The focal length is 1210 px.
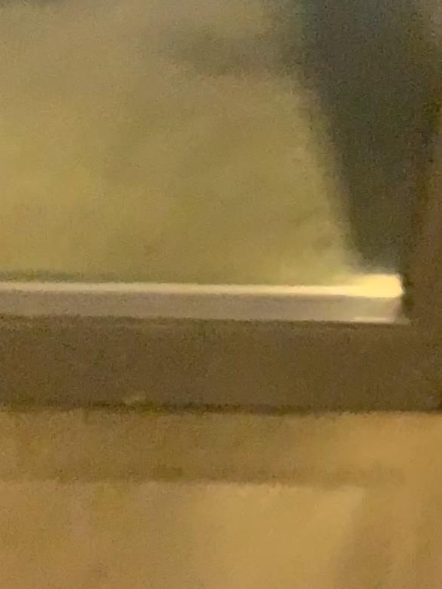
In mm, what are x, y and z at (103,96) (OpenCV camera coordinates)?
(-185, -314, 1925)

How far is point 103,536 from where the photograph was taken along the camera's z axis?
146cm

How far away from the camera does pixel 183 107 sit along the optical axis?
75.1 inches

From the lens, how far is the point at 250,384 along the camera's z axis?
1520 millimetres

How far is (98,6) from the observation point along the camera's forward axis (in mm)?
2057

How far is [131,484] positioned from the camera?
1501 millimetres

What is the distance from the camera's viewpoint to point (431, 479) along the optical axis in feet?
4.90

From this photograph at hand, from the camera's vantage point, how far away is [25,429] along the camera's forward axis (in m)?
1.56

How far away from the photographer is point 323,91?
1928 mm

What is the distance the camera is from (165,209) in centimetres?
177
